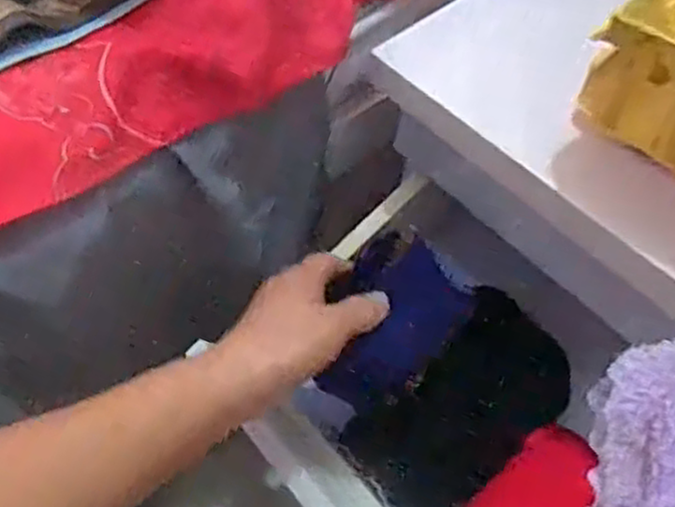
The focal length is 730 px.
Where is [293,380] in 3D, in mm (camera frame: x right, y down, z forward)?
(-25, 68, 396)

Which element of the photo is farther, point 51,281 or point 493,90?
point 493,90

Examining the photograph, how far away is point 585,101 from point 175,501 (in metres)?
0.56

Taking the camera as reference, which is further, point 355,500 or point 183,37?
point 355,500

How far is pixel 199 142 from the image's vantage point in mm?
428

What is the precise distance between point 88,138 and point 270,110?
120 millimetres

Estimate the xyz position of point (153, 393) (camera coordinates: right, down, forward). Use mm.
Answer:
(-89, 67, 343)

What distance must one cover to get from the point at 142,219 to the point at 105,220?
0.080 ft

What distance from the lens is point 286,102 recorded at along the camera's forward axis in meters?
0.46

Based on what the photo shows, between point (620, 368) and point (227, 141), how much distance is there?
0.27m

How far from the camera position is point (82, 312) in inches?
16.35

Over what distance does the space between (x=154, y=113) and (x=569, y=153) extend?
234 mm

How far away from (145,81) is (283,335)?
0.16 meters

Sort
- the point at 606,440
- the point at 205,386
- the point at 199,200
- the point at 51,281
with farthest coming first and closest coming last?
the point at 199,200 > the point at 51,281 > the point at 205,386 > the point at 606,440

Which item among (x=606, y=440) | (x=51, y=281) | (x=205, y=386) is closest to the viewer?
(x=606, y=440)

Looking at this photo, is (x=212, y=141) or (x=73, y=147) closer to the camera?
(x=73, y=147)

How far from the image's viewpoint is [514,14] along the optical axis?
1.601 ft

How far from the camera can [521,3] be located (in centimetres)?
49.3

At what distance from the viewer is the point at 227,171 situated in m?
0.45

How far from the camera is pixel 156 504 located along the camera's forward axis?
2.438 feet

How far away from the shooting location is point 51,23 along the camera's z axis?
40.9cm

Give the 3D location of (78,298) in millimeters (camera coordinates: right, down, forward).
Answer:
(-151, 26, 411)

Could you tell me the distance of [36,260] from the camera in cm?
38.7
